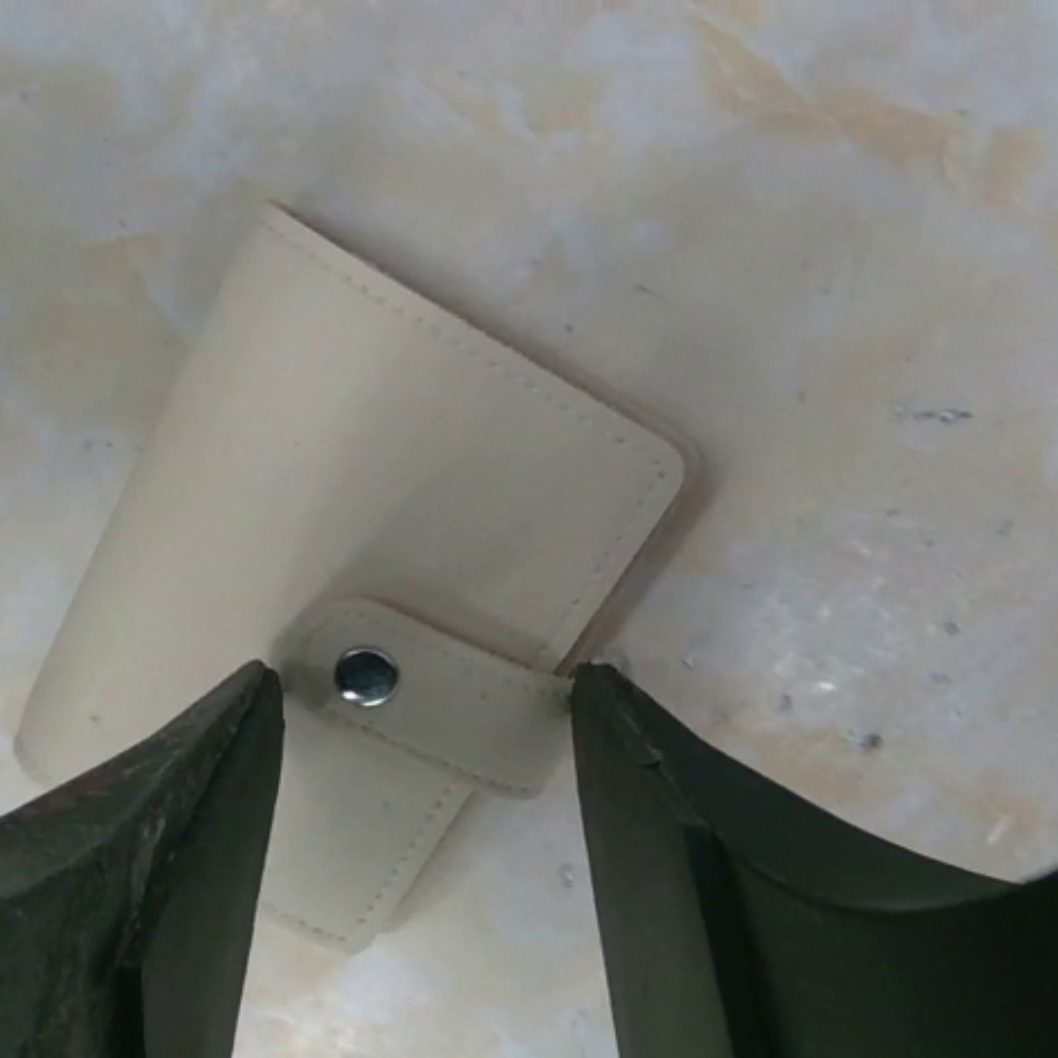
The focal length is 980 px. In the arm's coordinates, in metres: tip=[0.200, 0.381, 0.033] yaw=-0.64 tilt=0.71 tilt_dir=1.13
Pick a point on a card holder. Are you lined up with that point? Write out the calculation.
Card holder: pixel (380, 484)
Spot straight below the gripper: (439, 665)
Offset right in the picture ≈ -0.009 m
Offset up in the picture ≈ 0.029 m
Picture right, in the arm's axes = (cos(yaw), sin(yaw)) = (cos(-0.64), sin(-0.64)) = (0.802, -0.597)
Picture up, in the arm's axes = (-sin(yaw), cos(yaw)) = (0.597, 0.802)
Move = offset right × picture right + offset up × picture up = -0.009 × (0.802, -0.597) + 0.029 × (0.597, 0.802) = (0.010, 0.029) m
Target = tip + move = (0.200, 0.381) + (0.010, 0.029) = (0.210, 0.410) m
Distance to move = √(0.010² + 0.029²) = 0.031 m
Lined up (within 0.02 m)? 0.031 ≥ 0.02, so no
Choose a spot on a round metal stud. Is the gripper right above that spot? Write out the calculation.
Round metal stud: pixel (362, 670)
Spot straight below the gripper: (439, 665)
Offset right in the picture ≈ -0.012 m
Offset up in the picture ≈ -0.001 m
Picture right, in the arm's axes = (cos(yaw), sin(yaw)) = (cos(-0.64), sin(-0.64)) = (0.802, -0.597)
Picture up, in the arm's axes = (-sin(yaw), cos(yaw)) = (0.597, 0.802)
Move = offset right × picture right + offset up × picture up = -0.012 × (0.802, -0.597) + (-0.001) × (0.597, 0.802) = (-0.010, 0.006) m
Target = tip + move = (0.200, 0.381) + (-0.010, 0.006) = (0.190, 0.387) m
Distance to move = √((-0.010)² + 0.006²) = 0.012 m
Lined up (within 0.02 m)? 0.012 < 0.02, so yes
